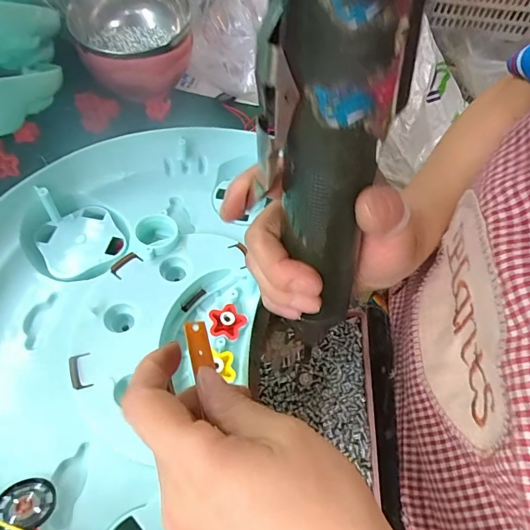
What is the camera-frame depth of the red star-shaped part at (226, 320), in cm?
28.8
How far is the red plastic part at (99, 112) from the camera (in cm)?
44.1
